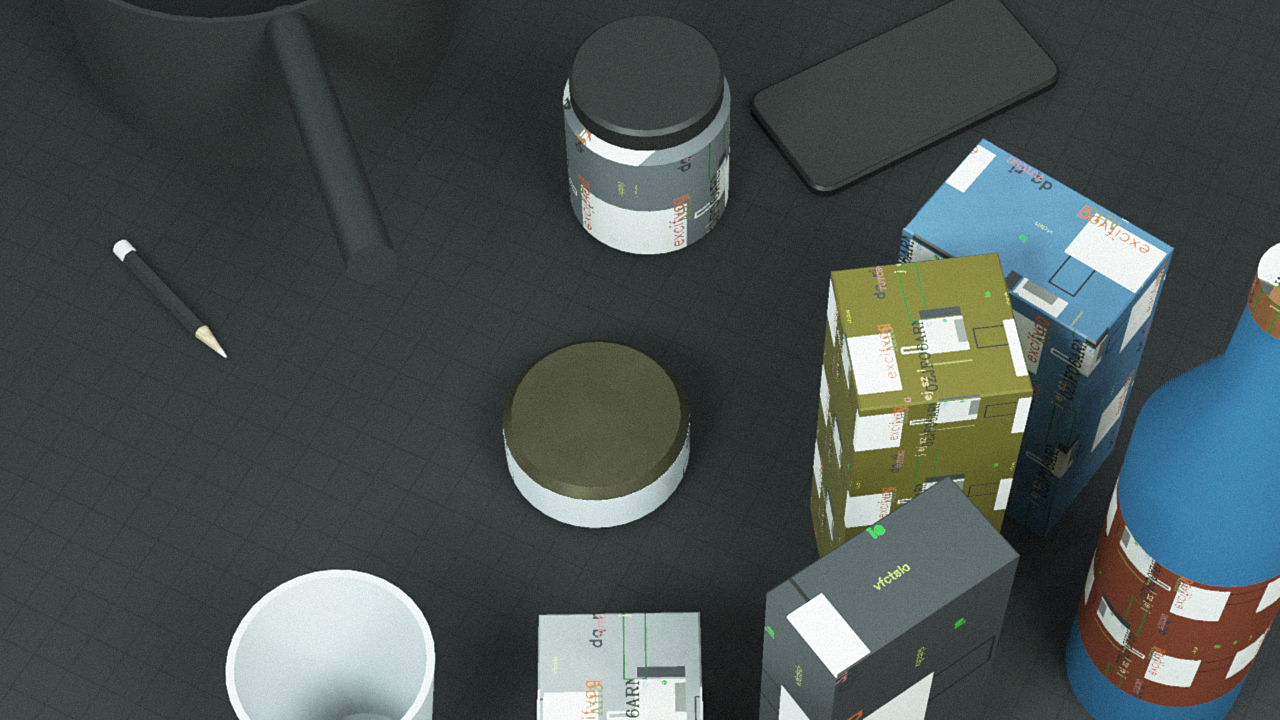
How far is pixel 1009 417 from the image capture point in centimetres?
89.9

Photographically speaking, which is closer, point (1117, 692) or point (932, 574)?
point (932, 574)

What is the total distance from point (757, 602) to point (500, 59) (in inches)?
13.35

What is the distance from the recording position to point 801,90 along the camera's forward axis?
1.197 metres

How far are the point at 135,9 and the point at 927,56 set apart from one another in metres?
0.399

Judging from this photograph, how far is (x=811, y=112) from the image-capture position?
1.189 metres

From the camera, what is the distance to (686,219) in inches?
44.49

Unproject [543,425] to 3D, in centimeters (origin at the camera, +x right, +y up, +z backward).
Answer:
(-4.4, -3.0, -106.2)

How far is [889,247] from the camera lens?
3.785 feet

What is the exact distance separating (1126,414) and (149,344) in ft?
1.530

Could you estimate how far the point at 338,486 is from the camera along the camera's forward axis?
1.087 metres

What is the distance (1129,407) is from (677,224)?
231mm

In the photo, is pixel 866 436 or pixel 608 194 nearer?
pixel 866 436

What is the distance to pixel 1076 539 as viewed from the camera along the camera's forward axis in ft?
3.495

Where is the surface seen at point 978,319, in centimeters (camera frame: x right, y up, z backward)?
(13.0, 1.6, -90.1)

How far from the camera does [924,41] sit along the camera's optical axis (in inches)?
47.74

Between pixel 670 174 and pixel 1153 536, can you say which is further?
pixel 670 174
